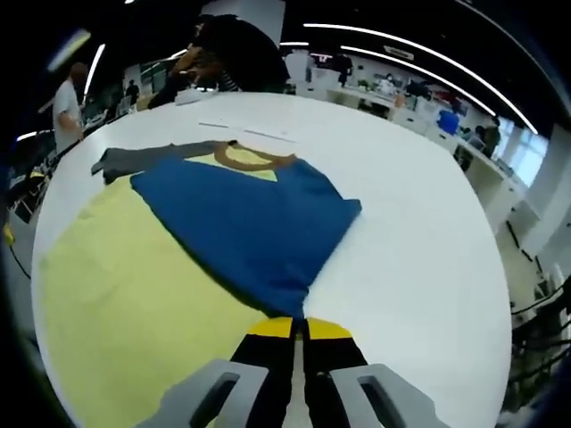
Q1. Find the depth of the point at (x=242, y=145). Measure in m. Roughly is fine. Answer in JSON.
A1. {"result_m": 0.28}

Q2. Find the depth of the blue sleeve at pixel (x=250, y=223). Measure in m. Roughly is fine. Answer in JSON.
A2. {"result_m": 0.15}

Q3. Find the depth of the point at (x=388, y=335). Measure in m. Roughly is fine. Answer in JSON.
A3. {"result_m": 0.10}

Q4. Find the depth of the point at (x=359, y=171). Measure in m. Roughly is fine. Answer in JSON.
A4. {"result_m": 0.27}

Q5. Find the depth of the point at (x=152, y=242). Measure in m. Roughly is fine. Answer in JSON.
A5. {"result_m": 0.13}

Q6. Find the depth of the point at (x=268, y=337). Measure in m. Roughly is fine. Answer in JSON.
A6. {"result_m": 0.08}

